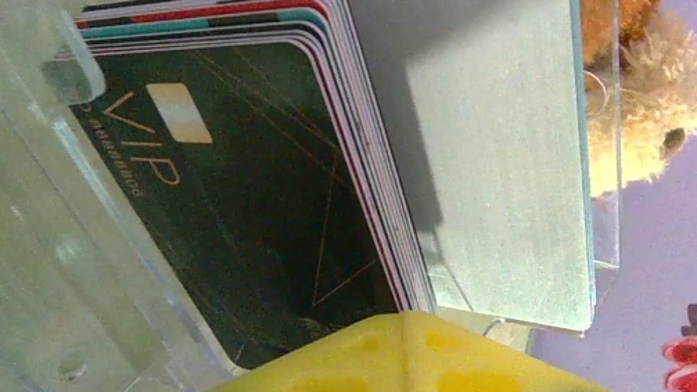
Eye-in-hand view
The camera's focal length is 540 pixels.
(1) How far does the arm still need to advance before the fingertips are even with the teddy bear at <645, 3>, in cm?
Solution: Approximately 10 centimeters.
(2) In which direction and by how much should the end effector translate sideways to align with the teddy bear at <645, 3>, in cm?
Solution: I'd say 8 centimeters to the right.
